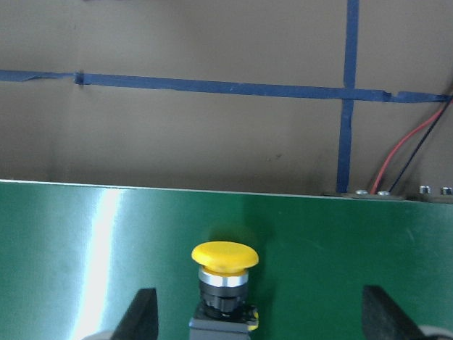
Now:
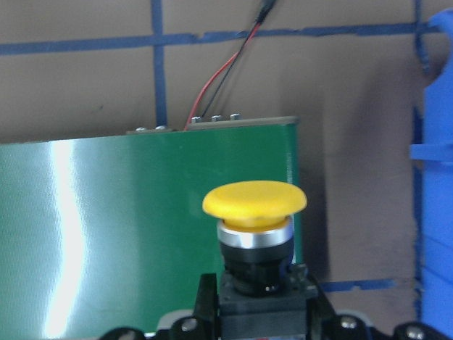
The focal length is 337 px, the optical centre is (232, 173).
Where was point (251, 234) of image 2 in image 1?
moved
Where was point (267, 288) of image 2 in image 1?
moved
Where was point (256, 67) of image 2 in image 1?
[452, 132]
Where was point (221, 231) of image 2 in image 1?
moved
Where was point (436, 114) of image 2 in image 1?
out of view
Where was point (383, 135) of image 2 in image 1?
out of view
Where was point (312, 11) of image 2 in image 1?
out of view
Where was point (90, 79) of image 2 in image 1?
[272, 126]
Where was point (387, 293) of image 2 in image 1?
out of view
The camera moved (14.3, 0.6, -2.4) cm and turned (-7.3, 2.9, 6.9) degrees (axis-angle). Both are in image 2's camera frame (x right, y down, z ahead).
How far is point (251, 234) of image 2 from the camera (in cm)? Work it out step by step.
Same point in image 1: it moved, so can't triangulate
Depth by eye: about 13.0 cm
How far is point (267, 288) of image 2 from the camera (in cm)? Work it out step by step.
Same point in image 1: it moved, so can't triangulate
Depth by eye: about 13.3 cm
